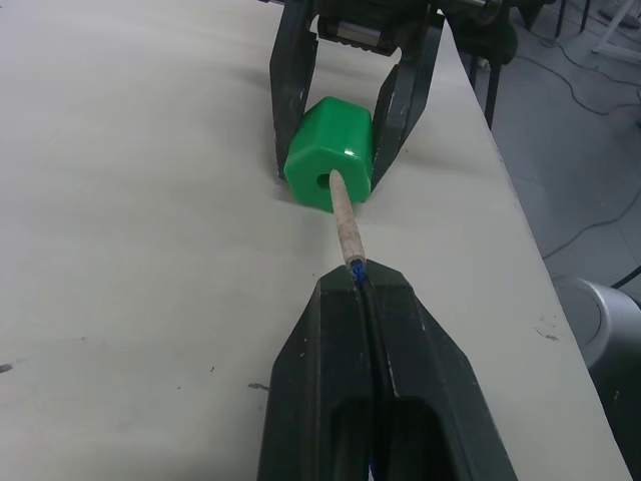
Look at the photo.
The surface at 323,168 lies at roughly 5.5 inches from the camera.
The surface at 292,225 sits 5.5 inches from the camera.
The surface at 347,214 and the surface at 323,168 sit about 1.4 inches from each other.
The camera is separated from the surface at 425,237 by 5.9 inches.
